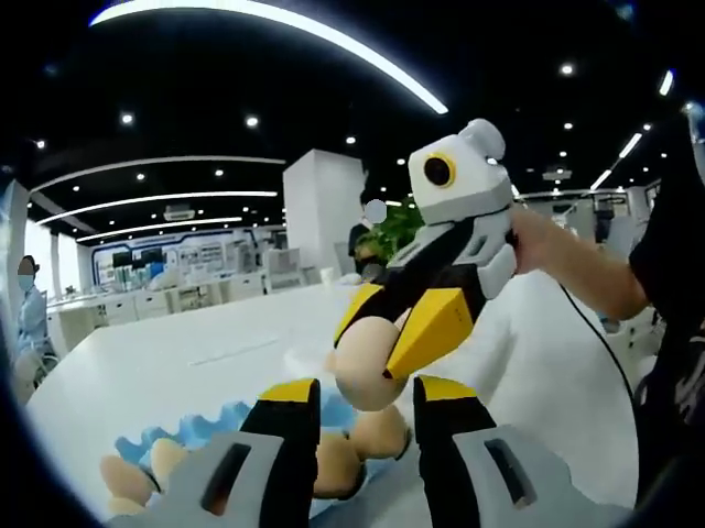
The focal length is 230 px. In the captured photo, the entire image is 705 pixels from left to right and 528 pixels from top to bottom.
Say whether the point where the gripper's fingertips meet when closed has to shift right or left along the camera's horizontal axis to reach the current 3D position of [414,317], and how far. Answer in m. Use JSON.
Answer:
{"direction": "right", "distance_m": 0.027}

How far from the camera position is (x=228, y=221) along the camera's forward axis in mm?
5189

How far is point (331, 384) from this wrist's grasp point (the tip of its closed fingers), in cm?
12.1

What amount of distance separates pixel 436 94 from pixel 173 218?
19.178ft

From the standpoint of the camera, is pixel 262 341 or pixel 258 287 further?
pixel 258 287

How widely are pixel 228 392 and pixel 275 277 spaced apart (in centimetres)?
273.9

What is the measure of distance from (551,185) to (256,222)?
7665 mm

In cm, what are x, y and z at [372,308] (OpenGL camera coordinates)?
(0.7, -2.4, -14.5)

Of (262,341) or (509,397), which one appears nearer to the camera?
(509,397)

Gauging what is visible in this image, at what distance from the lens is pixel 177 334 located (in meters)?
0.469

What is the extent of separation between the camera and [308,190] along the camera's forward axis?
3502 mm

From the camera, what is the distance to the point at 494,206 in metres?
0.145

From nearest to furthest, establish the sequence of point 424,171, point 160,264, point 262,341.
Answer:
point 424,171 → point 262,341 → point 160,264

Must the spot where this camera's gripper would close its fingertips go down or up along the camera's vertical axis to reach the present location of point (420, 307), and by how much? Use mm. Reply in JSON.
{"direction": "up", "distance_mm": 33}

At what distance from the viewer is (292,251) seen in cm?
304.5

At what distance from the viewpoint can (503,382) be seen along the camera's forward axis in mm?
211

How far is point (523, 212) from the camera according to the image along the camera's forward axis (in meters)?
0.159

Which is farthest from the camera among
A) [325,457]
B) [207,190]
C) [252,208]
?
[252,208]

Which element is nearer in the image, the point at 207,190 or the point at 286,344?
the point at 286,344

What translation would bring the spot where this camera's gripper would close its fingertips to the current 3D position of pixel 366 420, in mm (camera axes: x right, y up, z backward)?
(6, -54, -13)

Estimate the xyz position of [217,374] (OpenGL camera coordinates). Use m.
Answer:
(-0.226, -0.165, -0.290)

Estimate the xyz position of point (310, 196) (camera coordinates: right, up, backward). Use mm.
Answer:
(-806, 1156, -3499)

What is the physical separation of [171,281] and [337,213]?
2.612 meters

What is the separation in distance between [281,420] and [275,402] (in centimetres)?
1.2

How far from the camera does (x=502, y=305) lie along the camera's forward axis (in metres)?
0.485

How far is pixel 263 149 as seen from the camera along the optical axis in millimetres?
3307

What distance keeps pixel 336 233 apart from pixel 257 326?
3.103 m
